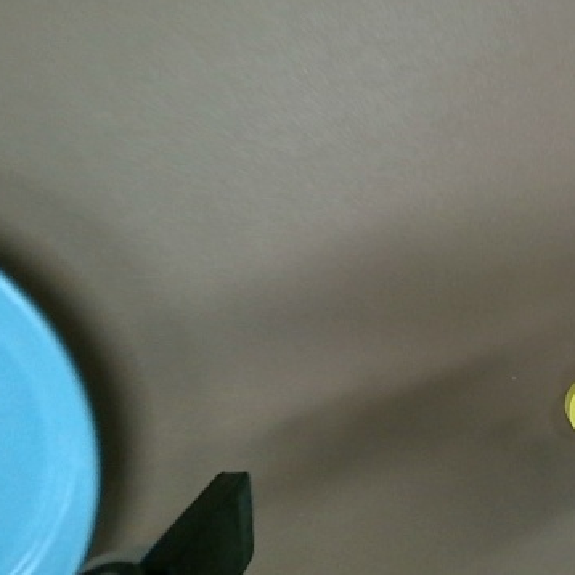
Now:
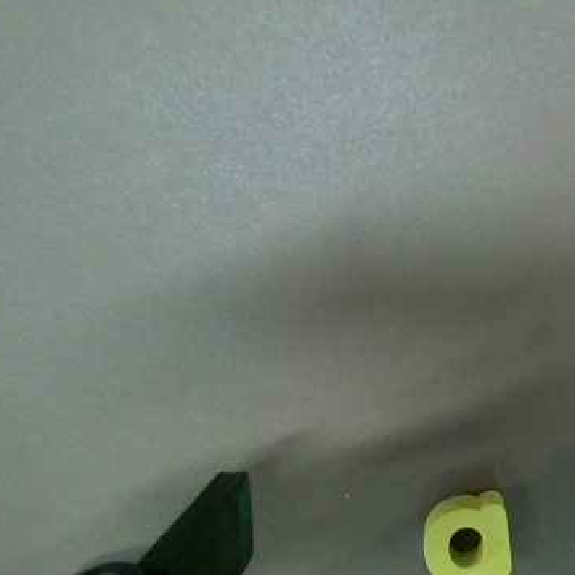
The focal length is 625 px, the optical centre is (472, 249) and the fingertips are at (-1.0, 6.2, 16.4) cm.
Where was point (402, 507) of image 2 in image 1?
[548, 386]
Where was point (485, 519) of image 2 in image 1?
out of view
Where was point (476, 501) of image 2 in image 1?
out of view
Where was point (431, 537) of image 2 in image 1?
[574, 403]
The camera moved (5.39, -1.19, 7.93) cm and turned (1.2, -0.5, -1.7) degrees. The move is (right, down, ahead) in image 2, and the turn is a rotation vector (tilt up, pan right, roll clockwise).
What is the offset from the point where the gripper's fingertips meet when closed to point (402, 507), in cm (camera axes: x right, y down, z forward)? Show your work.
In image 1: (548, 386)
Lens distortion: small
With the camera's turn undone = (548, 386) rotated by (-1.2, 0.5, 1.7) degrees = (550, 402)
Parallax in x = 550 - 402 = 148 px
Pixels from centre = 550 - 472 = 78 px
Depth = (focal length * move right - pixels from centre * move ahead) / parallax = (625 * 5.39 - 78 * 7.93) / 148 = (3368.75 - 618.54) / 148 = 2750.21 / 148 = 18.6 cm
Right of the camera = (x - centre x) * depth / focal length = (402 - 472) * 18.6 / 625 = -2.1 cm
Down from the camera = (y - centre y) * depth / focal length = (507 - 249) * 18.6 / 625 = 7.7 cm
Offset = (right, down, depth) - fingertips = (-2.1, 7.7, 18.6) - (-1.0, 6.2, 16.4) = (-1.1, 1.5, 2.2) cm
If I closed now, would that point be between the fingertips? no
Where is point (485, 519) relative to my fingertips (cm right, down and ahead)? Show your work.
In image 1: out of view, so can't triangulate
Estimated depth ~ 17.7 cm
Right of the camera = (x - centre x) * depth / focal length = (485 - 472) * 17.7 / 625 = 0.4 cm
Down from the camera = (y - centre y) * depth / focal length = (519 - 249) * 17.7 / 625 = 7.6 cm
Offset = (right, down, depth) - fingertips = (0.4, 7.6, 17.7) - (-1.0, 6.2, 16.4) = (1.4, 1.4, 1.3) cm
If I closed now, would that point be between the fingertips? maybe
